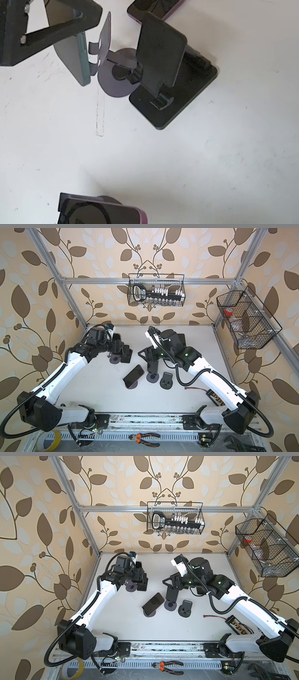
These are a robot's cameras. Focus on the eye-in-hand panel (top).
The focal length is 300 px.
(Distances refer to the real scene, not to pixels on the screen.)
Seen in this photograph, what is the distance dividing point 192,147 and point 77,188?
164mm

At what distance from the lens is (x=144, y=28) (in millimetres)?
368

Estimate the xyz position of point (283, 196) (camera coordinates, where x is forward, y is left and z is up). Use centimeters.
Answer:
(38.1, -13.6, -8.3)

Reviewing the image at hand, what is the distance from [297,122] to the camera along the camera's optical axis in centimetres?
40.9

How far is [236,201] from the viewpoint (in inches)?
15.19

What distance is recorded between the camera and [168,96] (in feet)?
1.35

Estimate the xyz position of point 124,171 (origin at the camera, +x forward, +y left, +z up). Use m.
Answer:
(0.423, 0.037, -0.075)

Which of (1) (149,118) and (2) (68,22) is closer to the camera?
(2) (68,22)

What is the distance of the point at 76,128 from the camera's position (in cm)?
46.3

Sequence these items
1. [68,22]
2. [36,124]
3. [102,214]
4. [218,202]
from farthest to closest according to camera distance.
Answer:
[36,124] → [218,202] → [102,214] → [68,22]

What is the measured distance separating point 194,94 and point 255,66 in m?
0.08

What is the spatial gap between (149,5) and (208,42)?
0.12 metres

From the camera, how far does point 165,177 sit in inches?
16.17

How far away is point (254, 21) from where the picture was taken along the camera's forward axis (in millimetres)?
473

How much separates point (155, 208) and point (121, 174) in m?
0.06

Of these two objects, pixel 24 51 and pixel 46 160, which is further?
pixel 46 160

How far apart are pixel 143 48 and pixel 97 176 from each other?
17.8 centimetres

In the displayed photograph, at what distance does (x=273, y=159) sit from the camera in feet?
1.30

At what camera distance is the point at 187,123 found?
0.43 m

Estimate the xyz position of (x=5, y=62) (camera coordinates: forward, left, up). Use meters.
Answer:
(0.189, 0.099, 0.032)

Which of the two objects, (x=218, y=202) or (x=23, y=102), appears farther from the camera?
(x=23, y=102)

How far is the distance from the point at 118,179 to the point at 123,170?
0.042 ft

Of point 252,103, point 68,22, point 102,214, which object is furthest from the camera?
point 252,103
